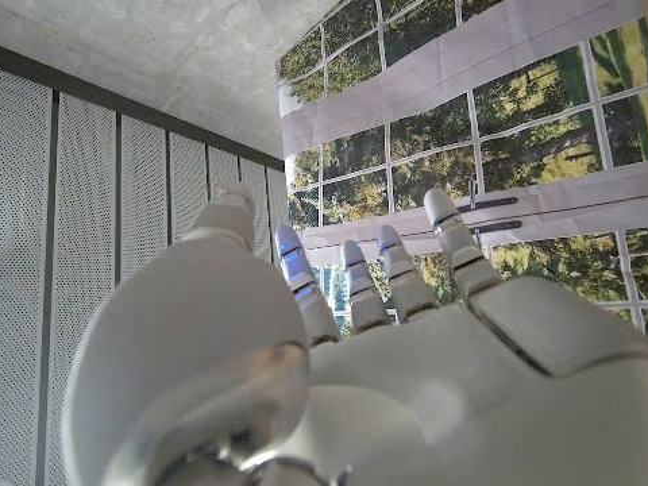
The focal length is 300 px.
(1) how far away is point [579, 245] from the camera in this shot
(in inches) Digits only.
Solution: 20.5
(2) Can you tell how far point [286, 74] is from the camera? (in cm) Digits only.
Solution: 106.8
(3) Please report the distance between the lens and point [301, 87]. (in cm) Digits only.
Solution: 100.7
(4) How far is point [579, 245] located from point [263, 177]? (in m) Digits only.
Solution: 1.634
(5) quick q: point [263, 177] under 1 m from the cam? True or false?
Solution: False
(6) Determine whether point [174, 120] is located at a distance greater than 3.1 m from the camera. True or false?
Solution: False
